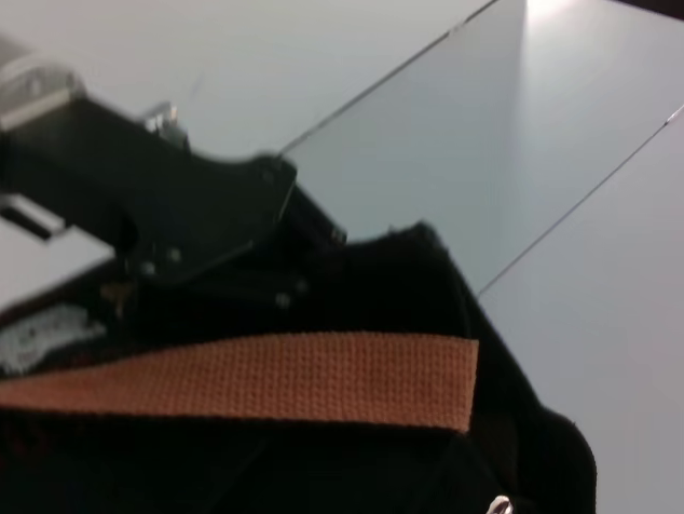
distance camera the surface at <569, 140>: 88.2 centimetres
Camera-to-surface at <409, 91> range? 100.4 centimetres
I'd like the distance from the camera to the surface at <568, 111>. 92.0 centimetres
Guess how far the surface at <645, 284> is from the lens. 72.8 centimetres
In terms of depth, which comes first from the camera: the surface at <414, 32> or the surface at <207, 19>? the surface at <207, 19>
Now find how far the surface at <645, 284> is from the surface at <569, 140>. 24.4 centimetres
